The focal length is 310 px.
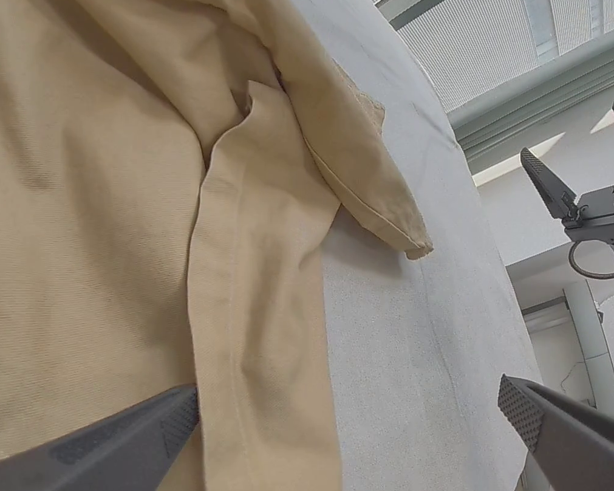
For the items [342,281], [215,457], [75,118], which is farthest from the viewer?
[342,281]

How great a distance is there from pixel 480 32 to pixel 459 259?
1.34 meters

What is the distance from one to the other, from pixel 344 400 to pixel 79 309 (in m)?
0.15

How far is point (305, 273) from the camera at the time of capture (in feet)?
0.54

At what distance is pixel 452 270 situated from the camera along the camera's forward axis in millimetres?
410

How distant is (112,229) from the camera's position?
11.3 centimetres

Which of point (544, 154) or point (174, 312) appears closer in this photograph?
point (174, 312)

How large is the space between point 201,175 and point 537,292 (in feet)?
8.23

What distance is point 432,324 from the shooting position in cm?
30.5

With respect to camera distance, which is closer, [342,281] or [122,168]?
[122,168]

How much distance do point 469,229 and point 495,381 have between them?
12.38 inches

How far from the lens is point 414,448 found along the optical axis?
0.686ft

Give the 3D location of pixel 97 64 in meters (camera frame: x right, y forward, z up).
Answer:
(-0.094, 0.113, 0.077)

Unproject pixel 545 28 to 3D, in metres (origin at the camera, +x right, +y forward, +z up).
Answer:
(1.150, 1.067, 1.069)

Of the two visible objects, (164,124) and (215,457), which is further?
(164,124)

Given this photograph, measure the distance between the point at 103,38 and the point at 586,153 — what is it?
87.50 inches

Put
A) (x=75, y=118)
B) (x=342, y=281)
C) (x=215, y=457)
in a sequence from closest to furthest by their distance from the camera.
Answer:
(x=215, y=457) < (x=75, y=118) < (x=342, y=281)

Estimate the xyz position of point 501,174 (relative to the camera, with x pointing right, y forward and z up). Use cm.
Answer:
(125.6, 177.3, 45.7)

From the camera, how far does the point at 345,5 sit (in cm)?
55.3

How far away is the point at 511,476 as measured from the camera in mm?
339

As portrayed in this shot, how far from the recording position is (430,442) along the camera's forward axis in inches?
8.93

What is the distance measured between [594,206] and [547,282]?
2.25 m

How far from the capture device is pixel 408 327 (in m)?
0.27
